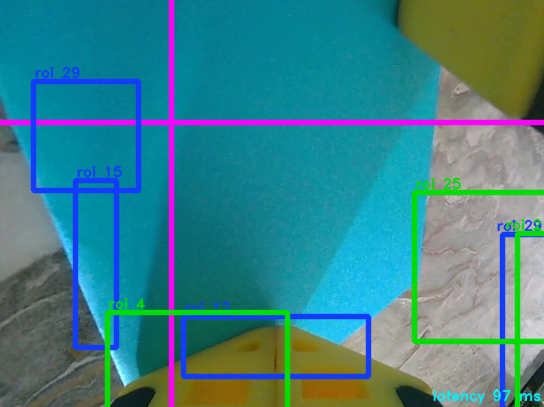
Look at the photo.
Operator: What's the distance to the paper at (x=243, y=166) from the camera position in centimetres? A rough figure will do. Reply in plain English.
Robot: That's 7 centimetres.
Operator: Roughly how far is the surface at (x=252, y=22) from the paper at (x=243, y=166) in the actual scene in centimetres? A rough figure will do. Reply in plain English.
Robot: Looks like 2 centimetres.
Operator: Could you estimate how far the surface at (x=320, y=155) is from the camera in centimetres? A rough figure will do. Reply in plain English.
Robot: Close to 8 centimetres.
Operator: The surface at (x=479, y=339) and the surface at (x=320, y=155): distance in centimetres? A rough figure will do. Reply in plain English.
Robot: Around 19 centimetres.
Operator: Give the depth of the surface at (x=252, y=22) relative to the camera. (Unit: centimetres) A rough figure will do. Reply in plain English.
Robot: 6 centimetres from the camera.
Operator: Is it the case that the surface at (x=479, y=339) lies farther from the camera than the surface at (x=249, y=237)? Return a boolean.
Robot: True
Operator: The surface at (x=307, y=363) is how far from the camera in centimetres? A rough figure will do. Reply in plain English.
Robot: About 7 centimetres.
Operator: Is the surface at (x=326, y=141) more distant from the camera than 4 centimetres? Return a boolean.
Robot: True
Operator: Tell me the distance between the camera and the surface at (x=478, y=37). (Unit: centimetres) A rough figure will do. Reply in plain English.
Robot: The depth is 6 centimetres.
